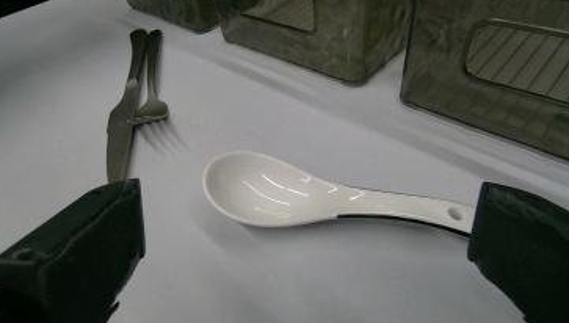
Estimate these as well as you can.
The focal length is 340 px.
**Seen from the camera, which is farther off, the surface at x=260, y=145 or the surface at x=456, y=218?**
The surface at x=260, y=145

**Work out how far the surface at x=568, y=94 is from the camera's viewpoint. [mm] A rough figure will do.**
205 millimetres

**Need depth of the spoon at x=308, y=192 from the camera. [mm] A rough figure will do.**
168 millimetres

